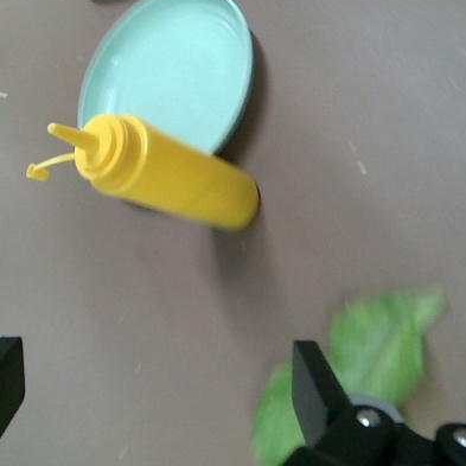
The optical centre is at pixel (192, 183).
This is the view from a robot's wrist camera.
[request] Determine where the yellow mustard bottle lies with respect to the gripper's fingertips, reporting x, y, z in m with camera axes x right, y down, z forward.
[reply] (-0.021, -0.071, 0.085)
